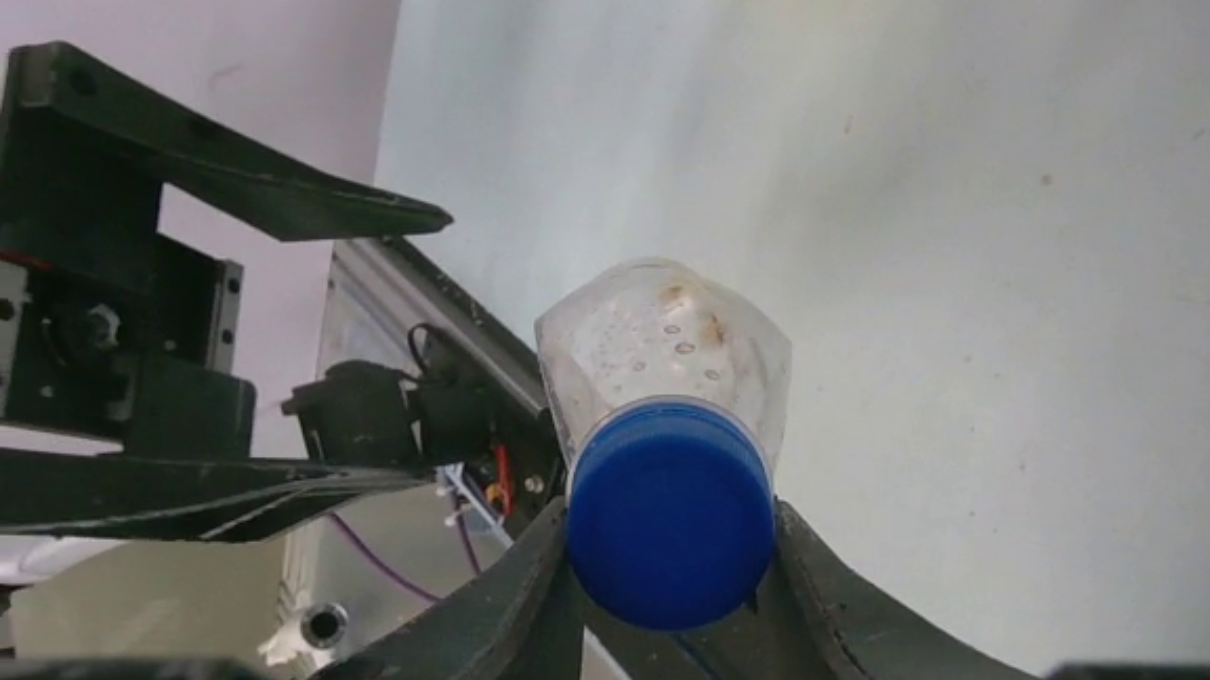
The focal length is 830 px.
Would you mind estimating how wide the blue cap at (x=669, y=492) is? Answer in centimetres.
roughly 2.9 cm
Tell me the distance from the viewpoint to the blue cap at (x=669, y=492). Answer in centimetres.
Estimated at 11.7 cm.
